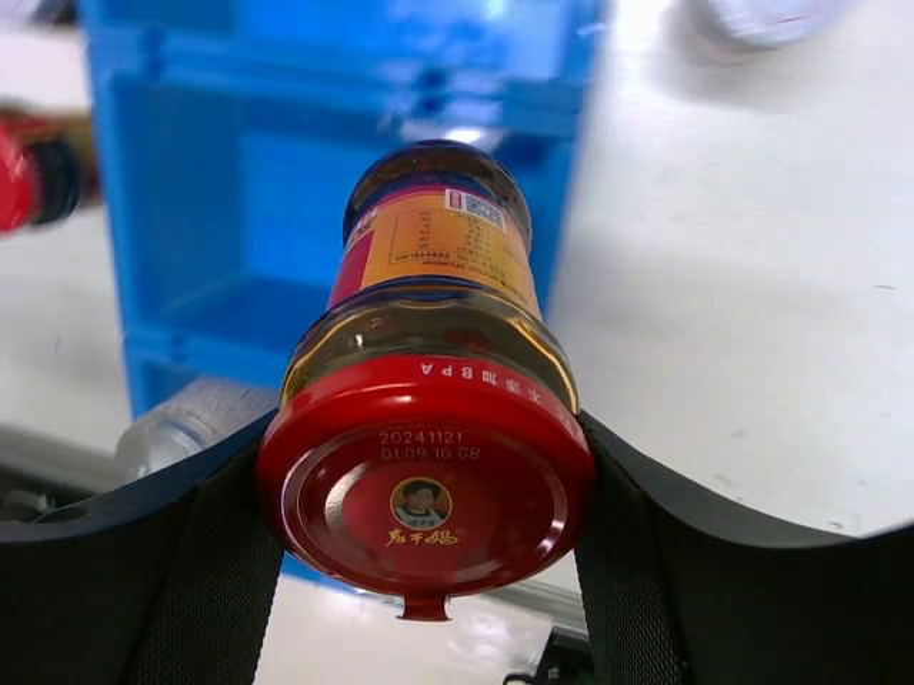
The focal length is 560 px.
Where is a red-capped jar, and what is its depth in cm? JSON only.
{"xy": [426, 464], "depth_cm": 9.8}
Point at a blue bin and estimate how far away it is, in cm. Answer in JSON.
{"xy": [511, 50], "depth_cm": 32.2}
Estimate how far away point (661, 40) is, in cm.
30.6
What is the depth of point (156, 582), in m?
0.07
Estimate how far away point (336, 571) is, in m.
0.12
